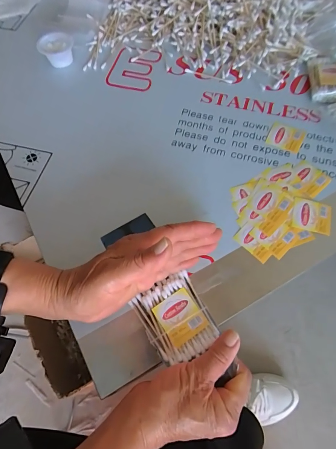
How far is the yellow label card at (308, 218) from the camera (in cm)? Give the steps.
Opposite edges: (291, 211), (331, 221)
Real size ≈ 4.7 cm
Size in the image = √((331 − 291)² + (221 − 211)²) = 41 px
Focal length ≈ 290 px
Depth = focal length × real size ÷ size in the image = 290 × 4.7 ÷ 41 = 33.2 cm
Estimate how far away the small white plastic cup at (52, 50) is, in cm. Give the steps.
Opposite edges: (36, 45), (73, 45)
Real size ≈ 5.7 cm
Size in the image = 73 − 36 = 37 px
Depth = focal length × real size ÷ size in the image = 290 × 5.7 ÷ 37 = 44.7 cm
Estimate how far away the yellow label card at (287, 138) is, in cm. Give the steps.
Opposite edges: (268, 132), (302, 143)
Real size ≈ 4.7 cm
Size in the image = √((302 − 268)² + (143 − 132)²) = 36 px
Depth = focal length × real size ÷ size in the image = 290 × 4.7 ÷ 36 = 37.9 cm
